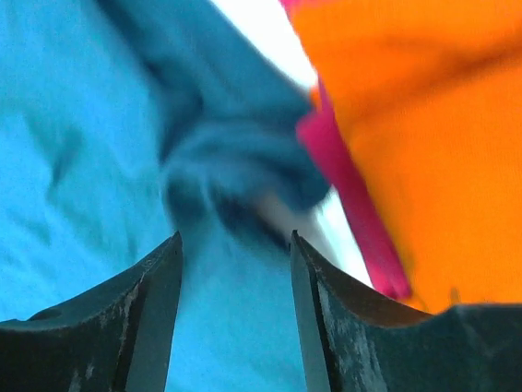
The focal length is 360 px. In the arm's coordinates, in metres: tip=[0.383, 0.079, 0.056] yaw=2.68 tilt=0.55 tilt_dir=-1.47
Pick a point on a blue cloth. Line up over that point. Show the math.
Blue cloth: pixel (60, 68)
Going straight down, the gripper lands at: (263, 205)
Error right in the image ≈ -0.097 m
Error up in the image ≈ 0.065 m
Image right, in the arm's axes = (cos(yaw), sin(yaw)) = (cos(2.68), sin(2.68)) = (-0.895, 0.445)
Image up, in the arm's axes = (-sin(yaw), cos(yaw)) = (-0.445, -0.895)
Move = error right × image right + error up × image up = -0.097 × (-0.895, 0.445) + 0.065 × (-0.445, -0.895) = (0.058, -0.101) m
New position = tip + move = (0.383, 0.079) + (0.058, -0.101) = (0.441, -0.022) m
Distance to move = √(0.058² + (-0.101)²) = 0.116 m
Lined up before the move (within 0.02 m)? 0.116 ≥ 0.02, so no
